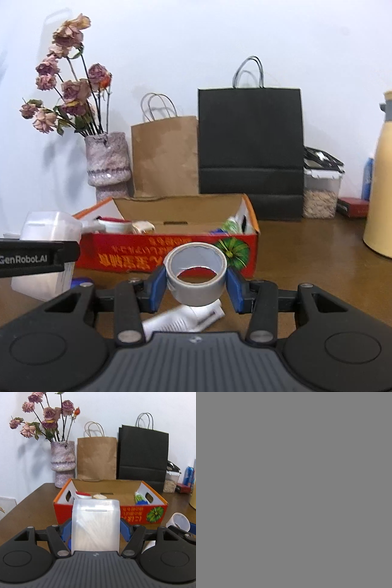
Operator: What is the direct line distance between the translucent white plastic box @ (95,524) and the black paper bag @ (143,458)?
Options: 73.7 cm | 113.1 cm | 48.1 cm | 173.5 cm
Robot: 48.1 cm
Operator: distance from camera to the flower vase @ (63,462)?
Options: 97.0 cm | 27.5 cm | 14.6 cm | 51.7 cm
Robot: 51.7 cm
Operator: Determine the distance from the blue can @ (189,475) to the red-and-white brush @ (82,494).
Options: 48.4 cm | 71.4 cm | 32.9 cm
Robot: 71.4 cm
Operator: Please compute the straight-line distance between the red cardboard box @ (142,514) and the brown paper bag @ (97,458).
Options: 37.1 cm | 80.0 cm | 172.3 cm | 17.2 cm
Robot: 37.1 cm
